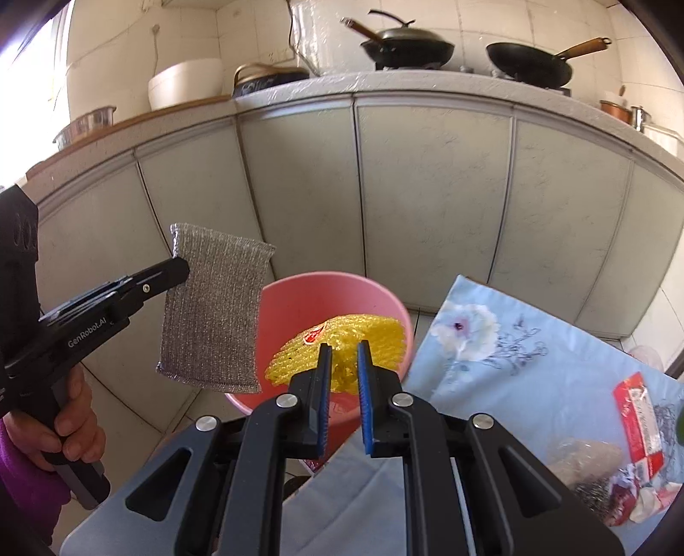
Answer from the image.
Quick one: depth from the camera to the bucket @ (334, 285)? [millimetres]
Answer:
371 mm
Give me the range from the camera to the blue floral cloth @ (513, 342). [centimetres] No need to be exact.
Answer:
24 cm
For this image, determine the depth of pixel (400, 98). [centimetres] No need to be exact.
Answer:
51 cm
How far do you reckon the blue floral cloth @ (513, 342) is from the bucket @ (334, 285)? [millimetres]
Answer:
247 mm
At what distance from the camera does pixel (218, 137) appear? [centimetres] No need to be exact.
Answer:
62 cm
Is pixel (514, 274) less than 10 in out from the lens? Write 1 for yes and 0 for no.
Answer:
0
